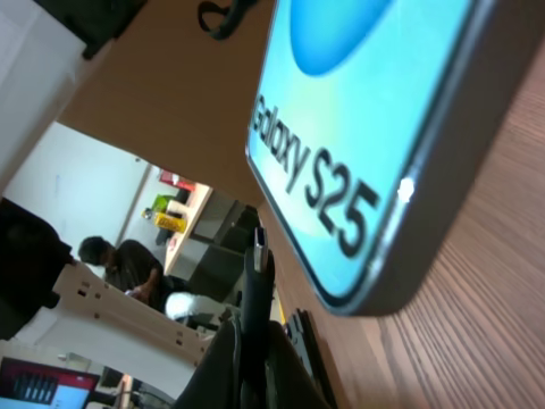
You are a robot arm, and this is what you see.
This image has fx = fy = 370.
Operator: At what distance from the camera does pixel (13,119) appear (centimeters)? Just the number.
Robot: 20.7
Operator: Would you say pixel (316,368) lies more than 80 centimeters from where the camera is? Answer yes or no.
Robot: no
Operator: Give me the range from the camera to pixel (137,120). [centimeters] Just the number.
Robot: 77.8
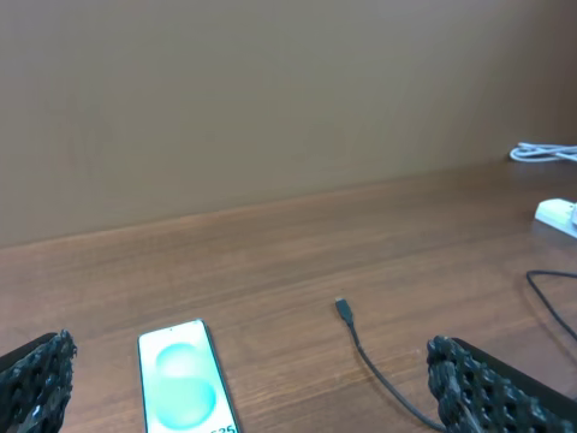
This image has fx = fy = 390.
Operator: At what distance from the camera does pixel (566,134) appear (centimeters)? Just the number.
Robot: 90.2
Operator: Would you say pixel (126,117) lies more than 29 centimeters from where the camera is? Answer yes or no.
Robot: yes
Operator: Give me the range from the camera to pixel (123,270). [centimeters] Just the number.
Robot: 50.0
